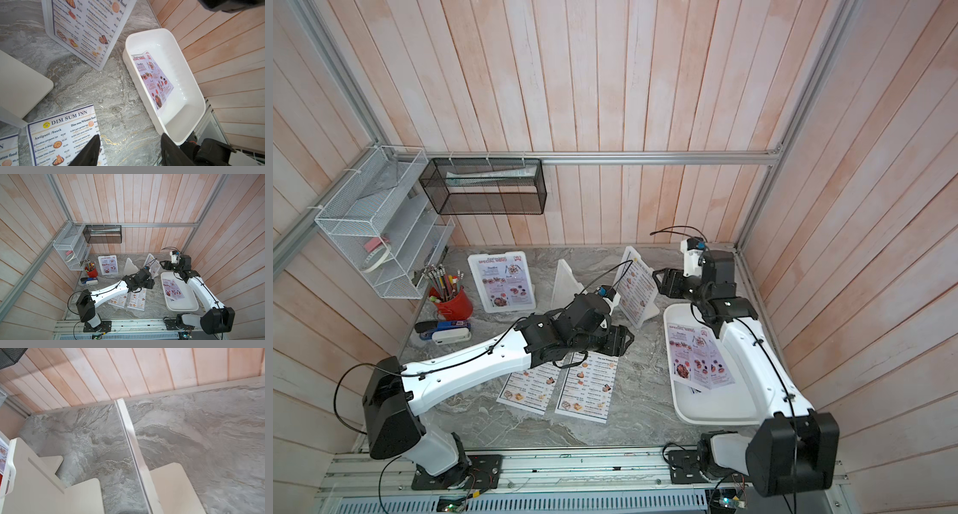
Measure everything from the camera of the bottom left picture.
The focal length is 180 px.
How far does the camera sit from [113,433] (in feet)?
1.694

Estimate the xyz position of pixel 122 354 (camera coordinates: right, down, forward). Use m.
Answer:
(-0.028, -0.191, 0.492)

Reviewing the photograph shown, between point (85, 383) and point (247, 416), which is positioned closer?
point (247, 416)

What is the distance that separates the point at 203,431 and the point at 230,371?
0.527ft

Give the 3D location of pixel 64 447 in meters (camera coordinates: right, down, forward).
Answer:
(-0.230, 0.054, 0.584)

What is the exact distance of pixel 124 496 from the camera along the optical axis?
1.291 feet

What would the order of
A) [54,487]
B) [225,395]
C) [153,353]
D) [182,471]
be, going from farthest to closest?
[153,353]
[225,395]
[54,487]
[182,471]

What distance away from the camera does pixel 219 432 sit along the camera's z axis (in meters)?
0.376

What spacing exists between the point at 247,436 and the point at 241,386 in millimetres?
128

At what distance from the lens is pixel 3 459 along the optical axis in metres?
0.448

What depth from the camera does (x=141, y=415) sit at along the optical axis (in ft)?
1.651

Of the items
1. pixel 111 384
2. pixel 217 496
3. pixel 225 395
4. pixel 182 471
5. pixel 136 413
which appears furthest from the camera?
pixel 111 384

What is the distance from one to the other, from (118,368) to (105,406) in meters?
0.127

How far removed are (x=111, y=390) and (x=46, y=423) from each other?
1.048 ft

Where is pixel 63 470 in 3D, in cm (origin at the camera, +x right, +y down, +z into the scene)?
(-21.4, 11.3, 53.0)

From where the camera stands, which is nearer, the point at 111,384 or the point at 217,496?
the point at 217,496

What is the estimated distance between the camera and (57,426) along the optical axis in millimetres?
672

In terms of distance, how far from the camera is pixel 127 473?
1.385ft

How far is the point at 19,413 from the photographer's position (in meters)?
0.837

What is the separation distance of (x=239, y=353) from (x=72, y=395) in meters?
0.542

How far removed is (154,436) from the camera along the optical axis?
1.457 feet

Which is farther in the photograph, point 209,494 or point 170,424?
point 170,424

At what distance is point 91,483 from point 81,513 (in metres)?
0.071
